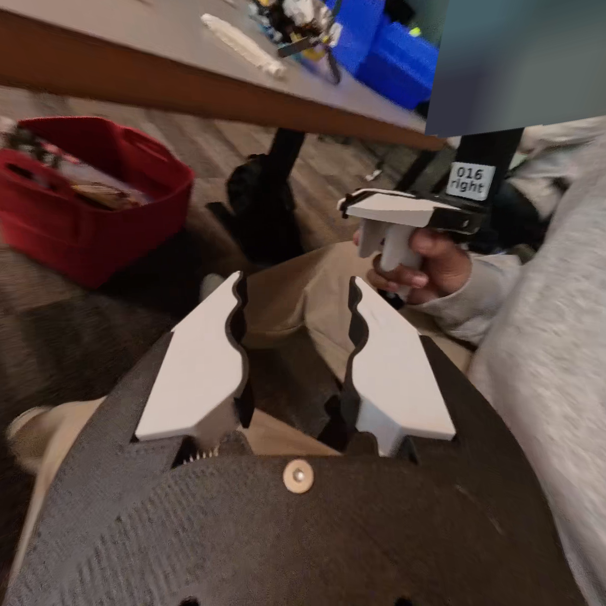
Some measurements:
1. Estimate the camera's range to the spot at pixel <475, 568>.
4.0 centimeters.
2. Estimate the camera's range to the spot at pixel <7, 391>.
55.0 centimeters.
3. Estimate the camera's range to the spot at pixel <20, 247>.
67.5 centimeters.
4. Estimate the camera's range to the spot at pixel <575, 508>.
14.5 centimeters.
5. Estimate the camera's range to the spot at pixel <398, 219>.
18.2 centimeters.
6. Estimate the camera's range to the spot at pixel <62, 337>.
65.0 centimeters.
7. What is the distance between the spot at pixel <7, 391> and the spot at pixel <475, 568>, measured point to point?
85.4 centimeters.
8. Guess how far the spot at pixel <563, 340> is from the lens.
18.1 centimeters.
